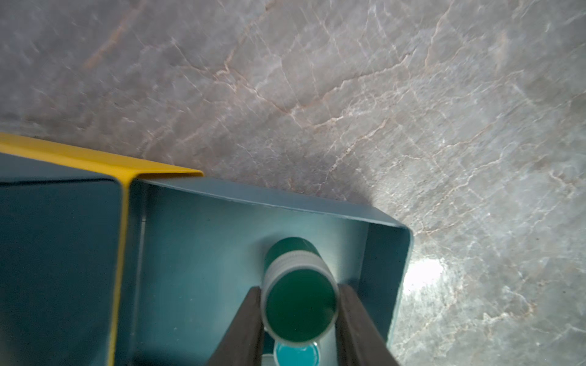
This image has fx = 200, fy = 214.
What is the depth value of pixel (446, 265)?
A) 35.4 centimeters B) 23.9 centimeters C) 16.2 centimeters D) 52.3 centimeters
C)
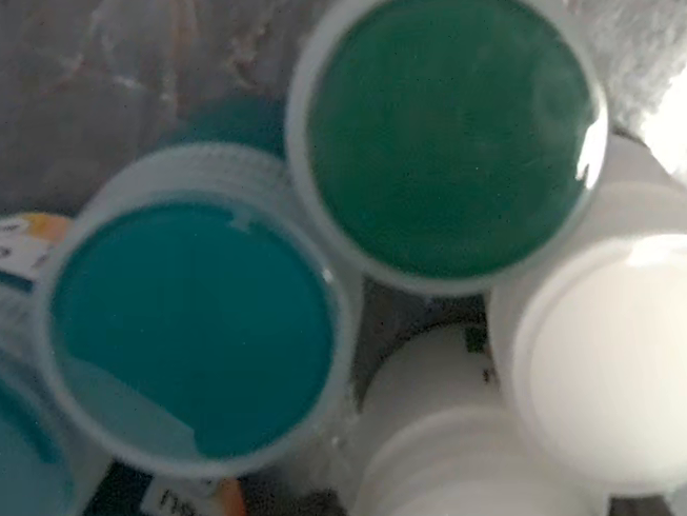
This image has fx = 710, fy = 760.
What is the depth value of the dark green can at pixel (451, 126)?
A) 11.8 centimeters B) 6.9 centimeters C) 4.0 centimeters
B)
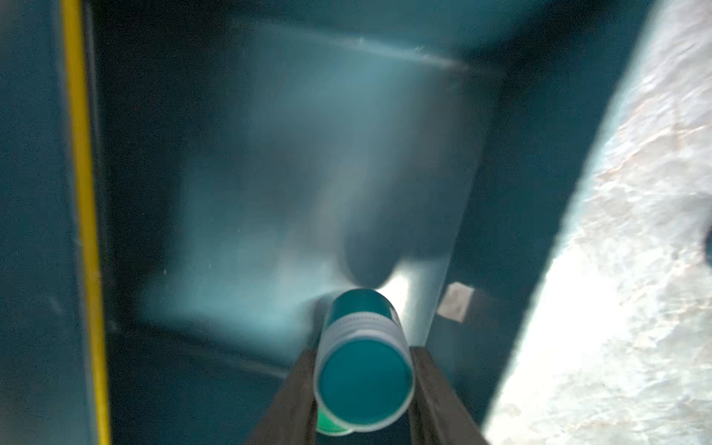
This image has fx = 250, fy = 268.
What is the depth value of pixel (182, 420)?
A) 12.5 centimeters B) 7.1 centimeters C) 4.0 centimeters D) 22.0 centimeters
A)
